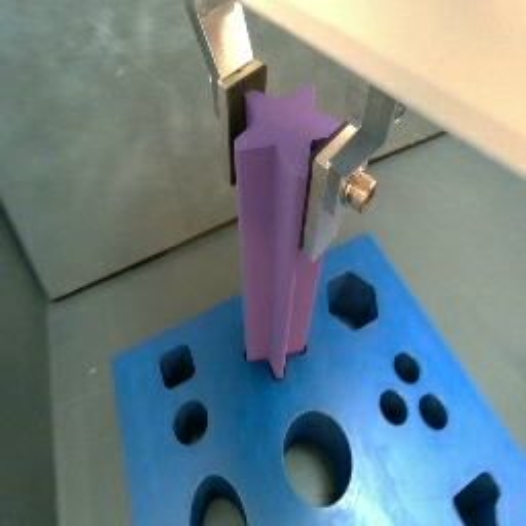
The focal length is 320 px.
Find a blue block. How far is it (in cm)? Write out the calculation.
Location: (403, 430)
Opposite edges: (116, 381), (469, 381)
Span in the image = 469 - 116 = 353 px
Real span ≈ 24.7 cm
Depth = focal length * real span / span in the image = 320 * 24.7 / 353 = 22.4 cm
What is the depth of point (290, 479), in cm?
23.3
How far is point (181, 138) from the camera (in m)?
0.341
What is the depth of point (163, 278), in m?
0.333
